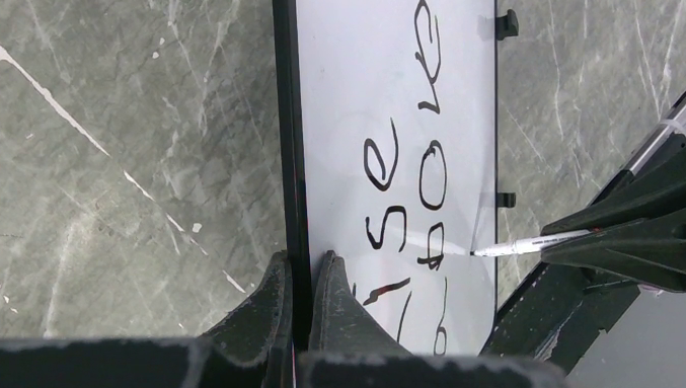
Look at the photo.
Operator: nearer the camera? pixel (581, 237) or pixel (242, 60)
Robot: Pixel (581, 237).
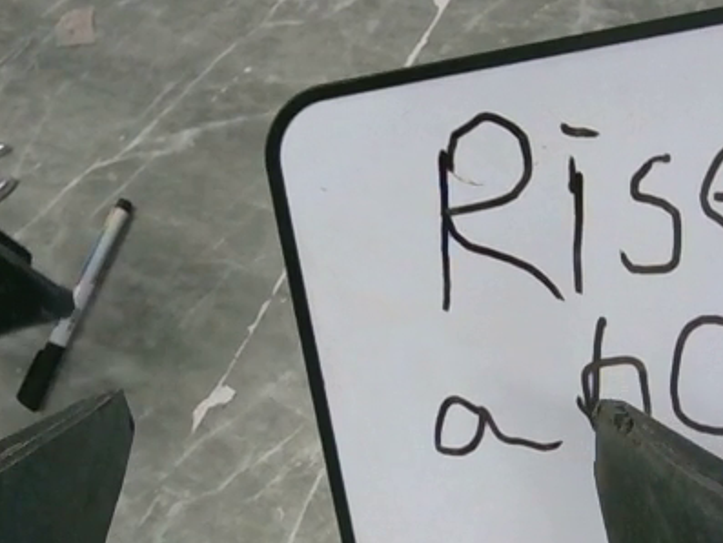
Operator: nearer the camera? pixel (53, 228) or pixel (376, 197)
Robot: Pixel (376, 197).
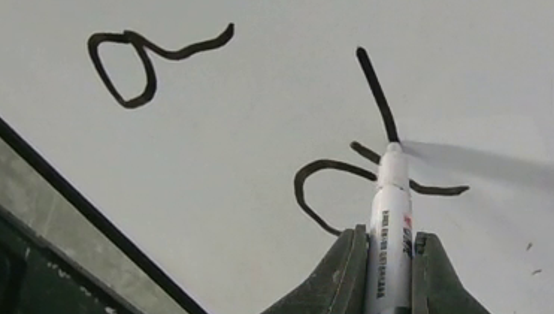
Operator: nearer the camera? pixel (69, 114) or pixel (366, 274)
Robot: Pixel (366, 274).
